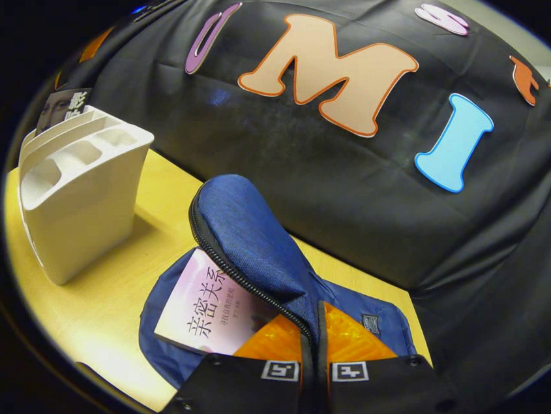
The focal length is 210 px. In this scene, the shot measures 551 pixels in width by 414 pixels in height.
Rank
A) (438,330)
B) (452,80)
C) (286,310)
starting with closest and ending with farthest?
(286,310)
(452,80)
(438,330)

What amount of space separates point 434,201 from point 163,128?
89.8 cm

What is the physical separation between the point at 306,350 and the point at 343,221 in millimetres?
479

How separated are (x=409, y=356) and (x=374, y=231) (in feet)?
1.646

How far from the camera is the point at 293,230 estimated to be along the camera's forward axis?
58.0 cm

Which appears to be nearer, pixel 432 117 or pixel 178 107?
pixel 432 117

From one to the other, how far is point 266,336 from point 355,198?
0.465 meters

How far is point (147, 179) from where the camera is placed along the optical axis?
1.569 ft

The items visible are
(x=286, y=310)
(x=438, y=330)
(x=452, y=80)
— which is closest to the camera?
(x=286, y=310)

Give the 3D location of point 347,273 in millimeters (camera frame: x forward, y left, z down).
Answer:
(519, -192, 210)

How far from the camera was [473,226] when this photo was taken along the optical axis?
39.5cm

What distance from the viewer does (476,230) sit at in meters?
0.394

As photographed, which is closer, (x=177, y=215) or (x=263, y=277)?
(x=263, y=277)

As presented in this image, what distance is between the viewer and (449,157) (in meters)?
0.375

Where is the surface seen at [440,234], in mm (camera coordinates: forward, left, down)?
(443, -458, 86)

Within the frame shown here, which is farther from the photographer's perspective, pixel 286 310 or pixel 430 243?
pixel 430 243

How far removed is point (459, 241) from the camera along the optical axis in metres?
0.424

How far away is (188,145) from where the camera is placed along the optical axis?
0.591 meters

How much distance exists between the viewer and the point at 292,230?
582 millimetres

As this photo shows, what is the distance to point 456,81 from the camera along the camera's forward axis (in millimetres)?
286

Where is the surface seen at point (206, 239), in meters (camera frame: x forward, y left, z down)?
(0.113, 0.040, 0.020)

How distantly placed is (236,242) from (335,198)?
0.433 meters

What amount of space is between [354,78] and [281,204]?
0.418 metres
